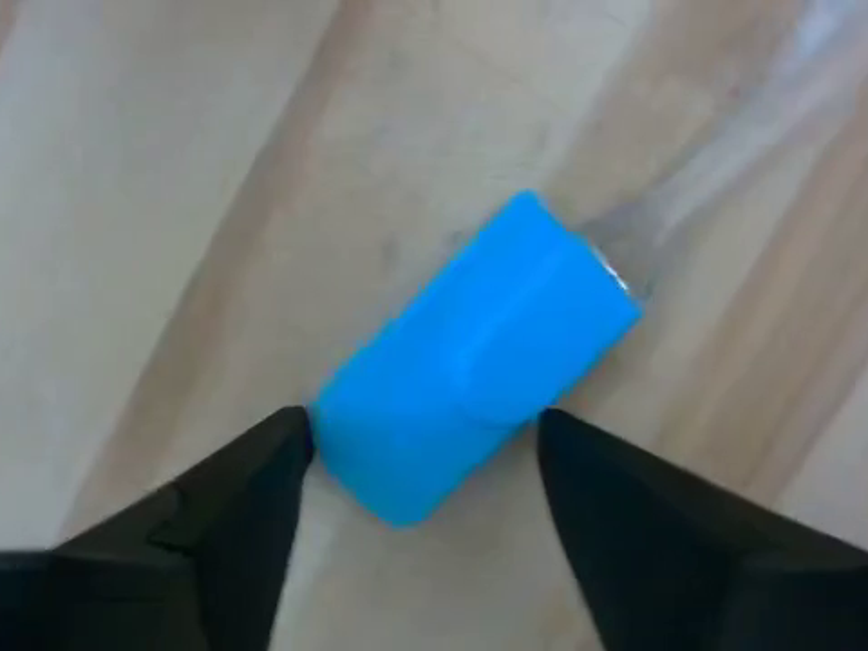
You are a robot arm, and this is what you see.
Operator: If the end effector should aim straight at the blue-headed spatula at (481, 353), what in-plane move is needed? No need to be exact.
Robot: Right: 1 cm, then up: 2 cm.
